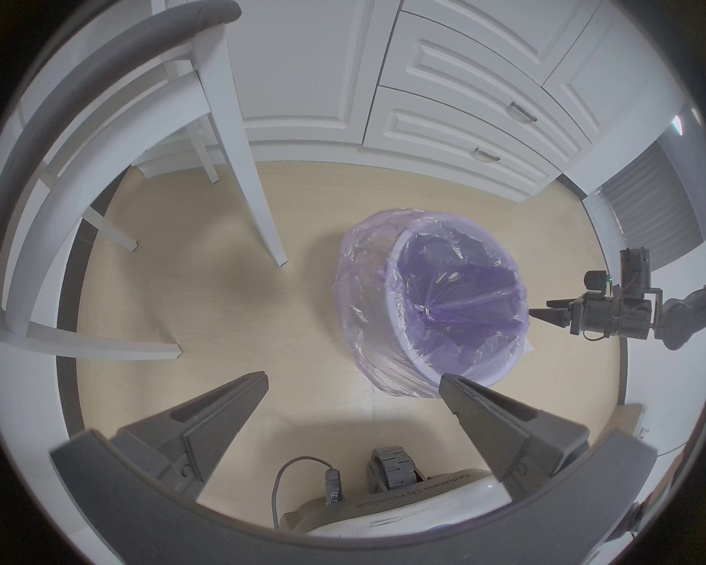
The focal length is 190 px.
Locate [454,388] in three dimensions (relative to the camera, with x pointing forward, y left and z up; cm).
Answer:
(7.6, -4.8, -4.9)

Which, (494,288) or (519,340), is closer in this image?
(519,340)

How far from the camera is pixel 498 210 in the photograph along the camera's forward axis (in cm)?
62.8

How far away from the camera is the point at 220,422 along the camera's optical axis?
0.171 ft

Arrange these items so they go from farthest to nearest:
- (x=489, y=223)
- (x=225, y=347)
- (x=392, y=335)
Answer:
(x=489, y=223)
(x=225, y=347)
(x=392, y=335)

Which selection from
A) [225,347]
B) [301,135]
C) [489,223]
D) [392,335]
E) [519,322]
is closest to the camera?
[392,335]

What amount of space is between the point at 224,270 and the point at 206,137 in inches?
15.55

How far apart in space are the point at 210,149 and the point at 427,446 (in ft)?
3.310

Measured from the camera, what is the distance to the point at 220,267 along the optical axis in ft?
1.329

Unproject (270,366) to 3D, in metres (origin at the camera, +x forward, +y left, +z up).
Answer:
(0.364, 0.174, -0.177)

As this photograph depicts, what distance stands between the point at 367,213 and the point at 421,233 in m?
0.314

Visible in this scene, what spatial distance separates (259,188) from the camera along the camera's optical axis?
0.699 feet

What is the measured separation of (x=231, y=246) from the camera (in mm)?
425

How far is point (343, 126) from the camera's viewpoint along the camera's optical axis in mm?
418

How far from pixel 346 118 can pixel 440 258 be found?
433 mm

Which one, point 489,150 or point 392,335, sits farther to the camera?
point 489,150

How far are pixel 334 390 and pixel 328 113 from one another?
65.3 cm

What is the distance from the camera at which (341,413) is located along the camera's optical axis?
358 millimetres

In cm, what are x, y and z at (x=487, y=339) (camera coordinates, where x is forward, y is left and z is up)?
(21.3, -17.7, -7.4)

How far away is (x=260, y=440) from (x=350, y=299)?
0.382 metres

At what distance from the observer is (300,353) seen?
384 millimetres

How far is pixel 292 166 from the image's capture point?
1.712 ft

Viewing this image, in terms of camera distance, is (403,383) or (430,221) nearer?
(403,383)
